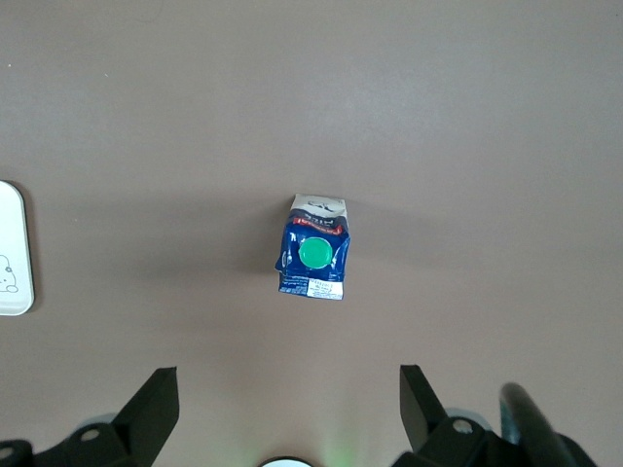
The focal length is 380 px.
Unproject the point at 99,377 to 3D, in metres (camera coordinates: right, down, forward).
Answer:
(-0.374, 0.250, 0.653)

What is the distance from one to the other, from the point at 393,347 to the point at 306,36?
1.657 ft

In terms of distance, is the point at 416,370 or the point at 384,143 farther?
the point at 384,143

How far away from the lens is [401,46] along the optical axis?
529mm

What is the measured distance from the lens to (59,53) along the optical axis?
1.746 ft

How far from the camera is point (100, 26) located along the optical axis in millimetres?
524

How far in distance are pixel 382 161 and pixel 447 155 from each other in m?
0.098

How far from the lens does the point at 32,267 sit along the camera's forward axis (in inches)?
23.85

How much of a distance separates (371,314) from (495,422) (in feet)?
1.029

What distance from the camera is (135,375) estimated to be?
2.135ft

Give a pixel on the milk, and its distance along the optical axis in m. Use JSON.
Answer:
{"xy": [313, 256], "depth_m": 0.385}

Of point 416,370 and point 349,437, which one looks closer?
point 416,370

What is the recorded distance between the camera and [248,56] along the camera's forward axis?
1.749ft

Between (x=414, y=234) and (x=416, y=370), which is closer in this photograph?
(x=416, y=370)

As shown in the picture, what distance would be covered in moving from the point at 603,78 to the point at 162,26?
2.078ft

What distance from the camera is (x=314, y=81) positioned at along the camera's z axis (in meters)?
0.540

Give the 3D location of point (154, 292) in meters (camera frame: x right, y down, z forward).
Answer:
(-0.261, 0.094, 0.615)

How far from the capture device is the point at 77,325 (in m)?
0.630
